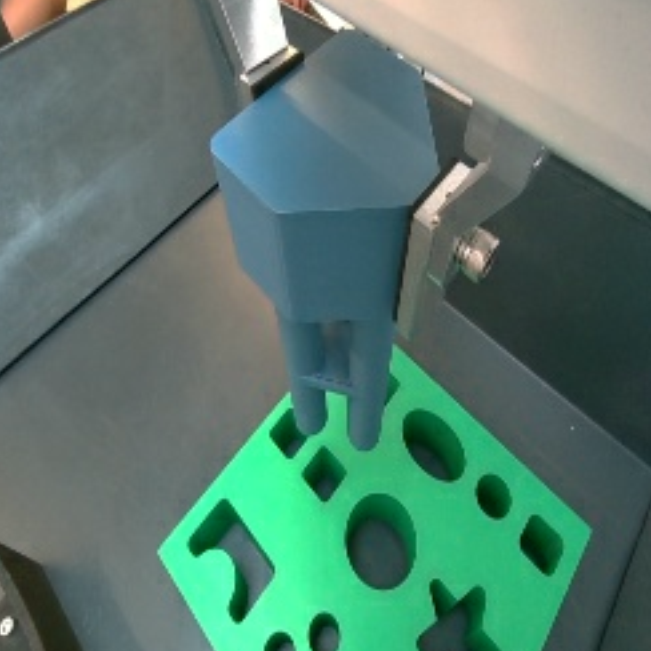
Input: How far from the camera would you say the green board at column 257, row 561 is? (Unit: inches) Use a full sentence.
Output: In camera coordinates, the green board at column 257, row 561 has a depth of 13.2 inches.
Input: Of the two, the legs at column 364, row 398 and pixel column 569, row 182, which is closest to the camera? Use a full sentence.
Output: Of the legs at column 364, row 398 and pixel column 569, row 182, the one in front from the camera's view is the legs at column 364, row 398.
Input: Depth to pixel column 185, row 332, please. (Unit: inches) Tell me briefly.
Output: Pixel column 185, row 332 is at a depth of 17.7 inches.
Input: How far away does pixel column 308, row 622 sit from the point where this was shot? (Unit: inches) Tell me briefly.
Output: Pixel column 308, row 622 is at a depth of 11.0 inches.
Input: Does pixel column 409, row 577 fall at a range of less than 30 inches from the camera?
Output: yes
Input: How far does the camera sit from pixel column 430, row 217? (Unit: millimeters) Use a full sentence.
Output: Relative to the camera, pixel column 430, row 217 sits at a depth of 115 millimeters.
